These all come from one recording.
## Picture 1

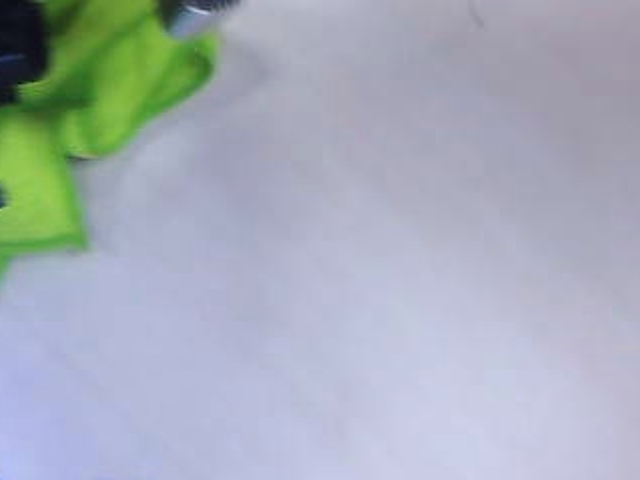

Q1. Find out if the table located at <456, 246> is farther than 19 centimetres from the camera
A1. yes

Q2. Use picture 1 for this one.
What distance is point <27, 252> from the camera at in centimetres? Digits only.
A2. 36.4

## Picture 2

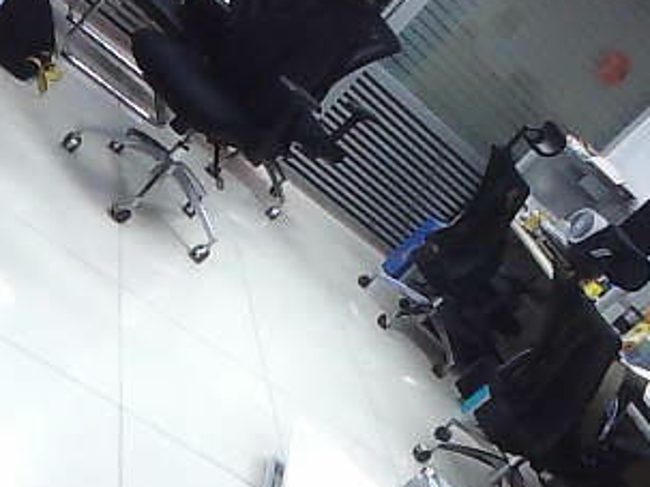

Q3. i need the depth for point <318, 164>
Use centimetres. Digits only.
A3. 495.8

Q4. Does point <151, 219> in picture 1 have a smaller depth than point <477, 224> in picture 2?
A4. yes

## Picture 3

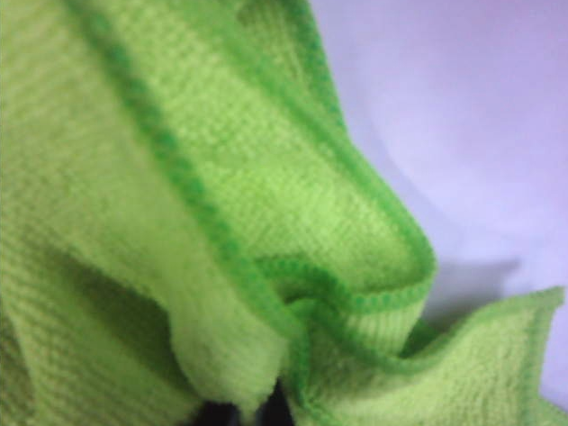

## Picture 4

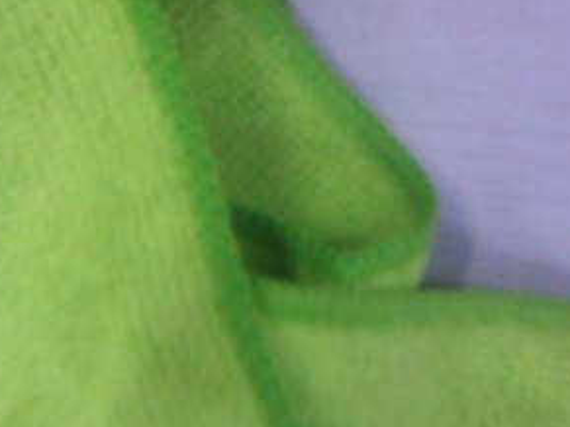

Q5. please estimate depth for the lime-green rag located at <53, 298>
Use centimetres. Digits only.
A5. 13.4

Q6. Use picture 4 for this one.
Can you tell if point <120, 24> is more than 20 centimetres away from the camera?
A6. no

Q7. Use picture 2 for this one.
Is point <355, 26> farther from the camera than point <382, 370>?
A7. no

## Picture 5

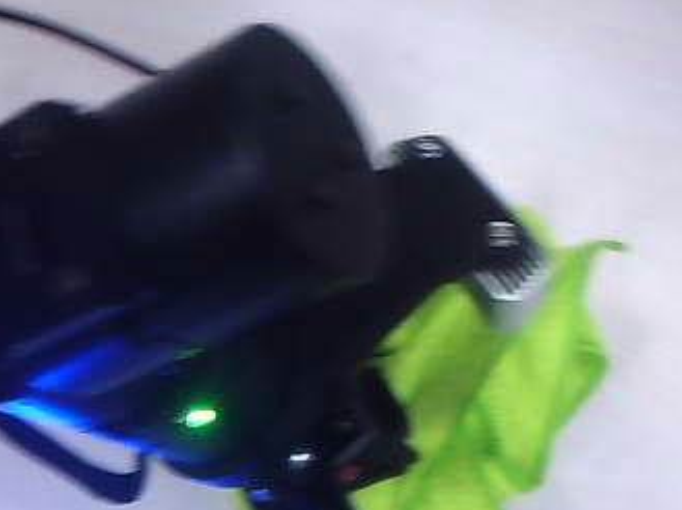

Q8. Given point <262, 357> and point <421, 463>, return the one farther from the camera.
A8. point <421, 463>

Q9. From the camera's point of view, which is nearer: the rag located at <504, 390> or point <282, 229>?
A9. point <282, 229>

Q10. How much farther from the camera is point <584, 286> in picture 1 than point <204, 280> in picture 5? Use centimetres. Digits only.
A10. 22.3

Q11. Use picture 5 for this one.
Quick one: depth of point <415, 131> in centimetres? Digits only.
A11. 41.7

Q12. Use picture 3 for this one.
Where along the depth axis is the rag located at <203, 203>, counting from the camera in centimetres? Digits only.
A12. 8.4

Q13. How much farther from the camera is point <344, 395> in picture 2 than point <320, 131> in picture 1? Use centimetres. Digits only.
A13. 309.9

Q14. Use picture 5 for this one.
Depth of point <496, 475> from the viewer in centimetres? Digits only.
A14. 36.5

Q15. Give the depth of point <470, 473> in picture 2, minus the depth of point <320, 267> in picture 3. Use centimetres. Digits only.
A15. 362.1

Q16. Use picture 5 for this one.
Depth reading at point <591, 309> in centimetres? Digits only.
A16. 41.4

